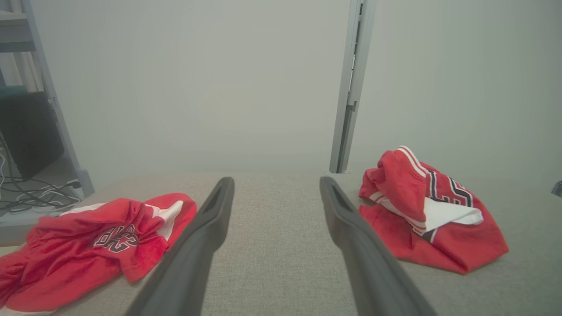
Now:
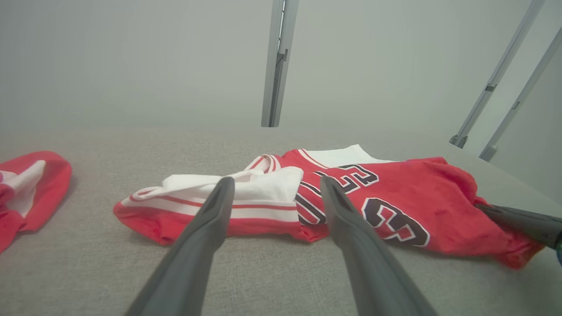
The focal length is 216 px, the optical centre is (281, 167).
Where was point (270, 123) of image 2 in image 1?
[338, 169]
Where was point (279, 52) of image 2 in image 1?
[348, 103]
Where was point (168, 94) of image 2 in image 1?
[252, 144]
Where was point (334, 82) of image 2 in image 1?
[404, 128]
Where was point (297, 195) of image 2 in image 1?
hidden
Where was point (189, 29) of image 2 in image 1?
[272, 92]
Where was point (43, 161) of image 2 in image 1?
[181, 201]
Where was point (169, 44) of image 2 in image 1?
[257, 105]
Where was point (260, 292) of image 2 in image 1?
out of view
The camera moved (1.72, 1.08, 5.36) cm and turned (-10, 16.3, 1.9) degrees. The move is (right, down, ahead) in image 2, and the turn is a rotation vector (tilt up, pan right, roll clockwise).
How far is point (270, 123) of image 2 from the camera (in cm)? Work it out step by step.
Same point in image 1: (338, 169)
Lens distortion: small
With the camera's turn undone = (338, 169) rotated by (10, -16.3, -1.9) degrees = (275, 130)
Disparity in y = 130 - 123 = 7 px, too small to triangulate
Depth ≈ 77.8 cm
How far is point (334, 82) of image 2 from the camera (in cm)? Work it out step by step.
Same point in image 1: (404, 128)
Lens distortion: small
With the camera's turn undone = (404, 128) rotated by (10, -16.3, -1.9) degrees = (334, 91)
Disparity in y = 91 - 82 = 9 px, too small to triangulate
Depth ≈ 74.0 cm
